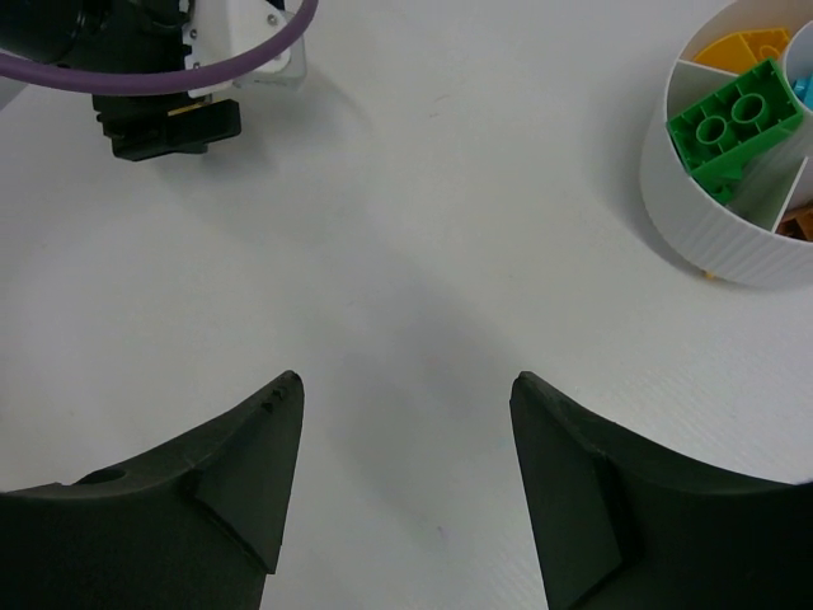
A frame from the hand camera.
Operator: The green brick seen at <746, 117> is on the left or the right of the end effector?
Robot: right
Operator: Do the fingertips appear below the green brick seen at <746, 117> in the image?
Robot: yes
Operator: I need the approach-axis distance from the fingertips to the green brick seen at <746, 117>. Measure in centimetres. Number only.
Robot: 13.5
